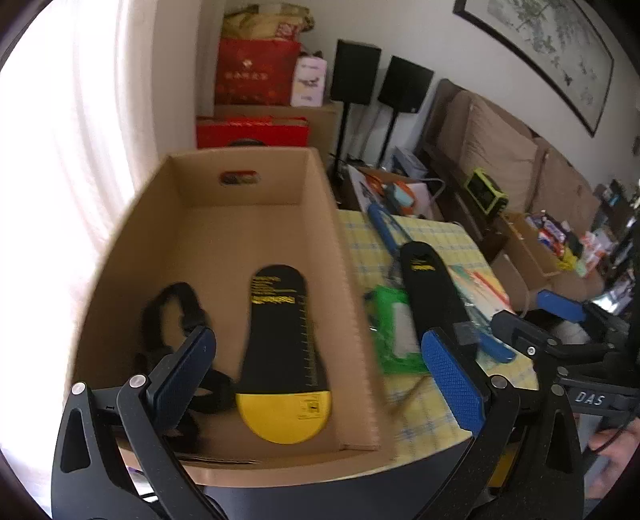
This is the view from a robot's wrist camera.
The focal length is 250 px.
<question>Who's closer to the camera, the spot at pixel 287,431 or the spot at pixel 148,295?</question>
<answer>the spot at pixel 287,431</answer>
<question>In terms of depth, which comes first from the camera: the spot at pixel 382,440 or the spot at pixel 243,303?</question>
<answer>the spot at pixel 382,440</answer>
<question>Would the spot at pixel 207,383 be farther from the viewpoint than the spot at pixel 476,295? Return a boolean.</question>
<answer>false</answer>
<question>What's the distance from my viewpoint to the spot at pixel 161,236 in centimeters? A rough figure will do.</question>
<answer>29 cm</answer>
<question>Please estimate how far the spot at pixel 243,303 lies from the spot at pixel 148,295. In centimeters, please. A rough figure will do.</question>
<answer>13 cm</answer>
